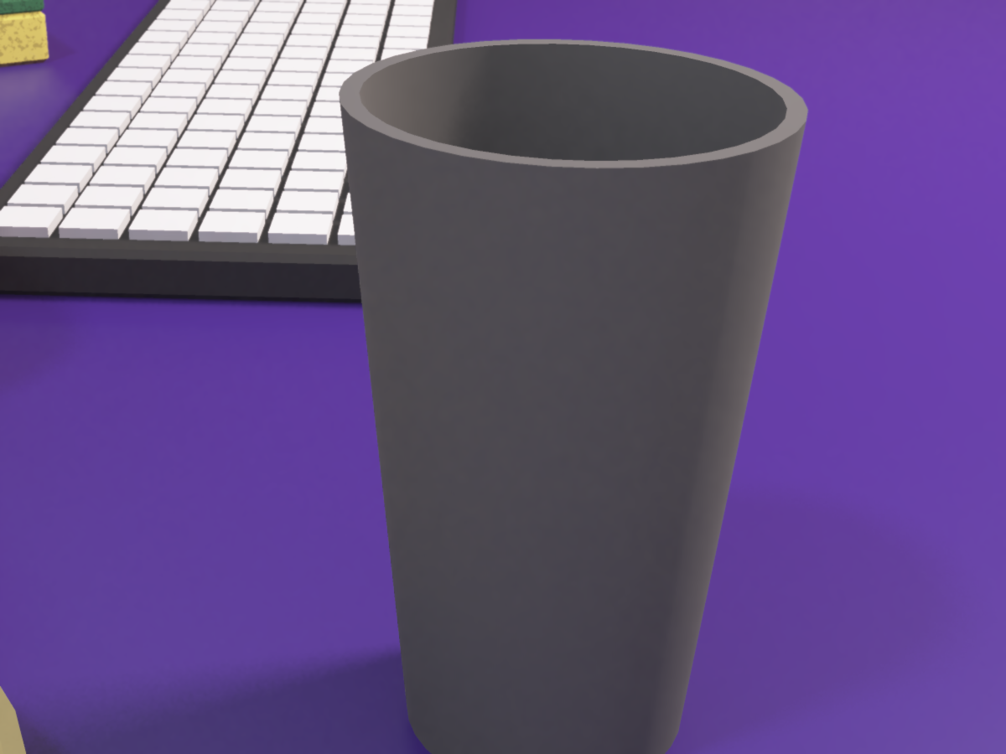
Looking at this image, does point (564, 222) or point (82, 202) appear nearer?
point (564, 222)

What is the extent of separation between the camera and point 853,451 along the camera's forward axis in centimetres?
37.9

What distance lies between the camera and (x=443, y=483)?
0.798 feet

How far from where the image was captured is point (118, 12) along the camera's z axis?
753 mm

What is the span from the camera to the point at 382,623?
0.310 metres

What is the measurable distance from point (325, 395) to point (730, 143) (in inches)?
6.45

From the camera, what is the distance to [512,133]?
10.79 inches

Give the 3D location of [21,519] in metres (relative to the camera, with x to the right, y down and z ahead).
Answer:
(-0.100, 0.030, 0.341)

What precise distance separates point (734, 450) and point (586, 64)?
0.225 feet

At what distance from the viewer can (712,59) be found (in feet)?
0.865

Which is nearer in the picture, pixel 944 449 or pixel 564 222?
pixel 564 222

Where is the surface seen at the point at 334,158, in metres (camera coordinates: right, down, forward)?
(-0.052, -0.068, 0.511)

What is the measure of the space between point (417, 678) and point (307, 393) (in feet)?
0.461

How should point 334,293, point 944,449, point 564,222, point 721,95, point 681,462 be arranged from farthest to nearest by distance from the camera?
point 334,293 → point 944,449 → point 721,95 → point 681,462 → point 564,222

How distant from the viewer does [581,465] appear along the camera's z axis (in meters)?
0.235

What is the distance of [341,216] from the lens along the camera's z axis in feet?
1.549

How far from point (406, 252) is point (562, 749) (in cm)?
8.7
